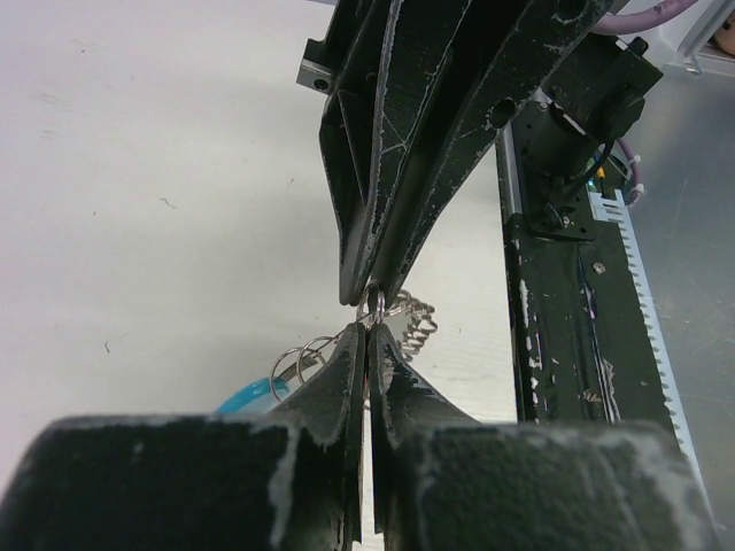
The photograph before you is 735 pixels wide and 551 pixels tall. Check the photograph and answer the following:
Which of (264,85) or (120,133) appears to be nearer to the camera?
(120,133)

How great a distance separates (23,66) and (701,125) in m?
0.778

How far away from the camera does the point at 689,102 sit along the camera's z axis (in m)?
0.588

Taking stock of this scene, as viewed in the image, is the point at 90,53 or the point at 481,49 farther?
the point at 90,53

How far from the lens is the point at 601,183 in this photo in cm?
48.5

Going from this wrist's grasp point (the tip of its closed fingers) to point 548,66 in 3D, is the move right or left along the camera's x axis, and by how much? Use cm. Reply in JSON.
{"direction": "right", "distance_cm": 5.2}

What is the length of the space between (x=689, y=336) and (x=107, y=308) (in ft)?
1.591

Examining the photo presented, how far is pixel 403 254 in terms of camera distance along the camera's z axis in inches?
6.04

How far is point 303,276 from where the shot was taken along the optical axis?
37.0cm

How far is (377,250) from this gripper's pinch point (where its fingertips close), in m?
0.027

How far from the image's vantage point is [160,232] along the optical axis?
371 millimetres

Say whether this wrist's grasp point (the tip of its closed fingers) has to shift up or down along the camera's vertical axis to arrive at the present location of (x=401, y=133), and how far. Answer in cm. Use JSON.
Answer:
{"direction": "up", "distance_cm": 6.1}

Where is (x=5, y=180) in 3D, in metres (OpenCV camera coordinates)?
(-0.312, -0.079, 0.375)

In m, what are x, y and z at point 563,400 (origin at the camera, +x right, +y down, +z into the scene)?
(0.147, 0.098, 0.347)

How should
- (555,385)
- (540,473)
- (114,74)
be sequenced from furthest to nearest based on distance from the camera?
(114,74) > (555,385) > (540,473)

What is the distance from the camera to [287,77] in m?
0.497

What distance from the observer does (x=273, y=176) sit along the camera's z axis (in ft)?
1.379

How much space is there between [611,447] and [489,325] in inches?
13.86

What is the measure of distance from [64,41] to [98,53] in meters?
0.039

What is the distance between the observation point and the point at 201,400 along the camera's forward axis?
308 mm

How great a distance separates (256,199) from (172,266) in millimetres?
95

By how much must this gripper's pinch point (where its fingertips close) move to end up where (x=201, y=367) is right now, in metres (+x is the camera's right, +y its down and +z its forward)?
(-0.121, 0.048, 0.170)

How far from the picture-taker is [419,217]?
14.8cm

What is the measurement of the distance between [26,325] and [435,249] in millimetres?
322

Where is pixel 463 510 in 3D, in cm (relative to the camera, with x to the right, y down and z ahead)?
(0.6, 1.6, 3.0)

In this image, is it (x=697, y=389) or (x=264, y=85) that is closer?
(x=697, y=389)

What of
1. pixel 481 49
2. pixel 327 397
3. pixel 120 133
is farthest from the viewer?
pixel 120 133
